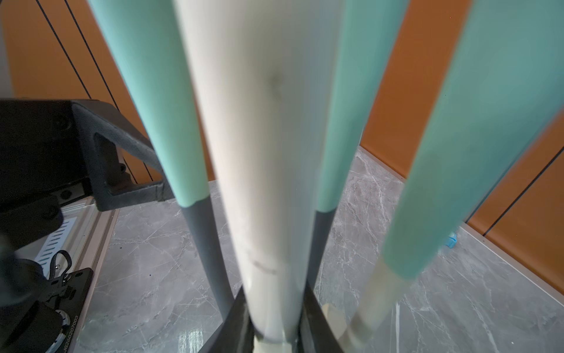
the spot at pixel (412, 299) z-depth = 0.32 meters
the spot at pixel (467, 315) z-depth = 0.30 meters
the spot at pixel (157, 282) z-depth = 0.35 meters
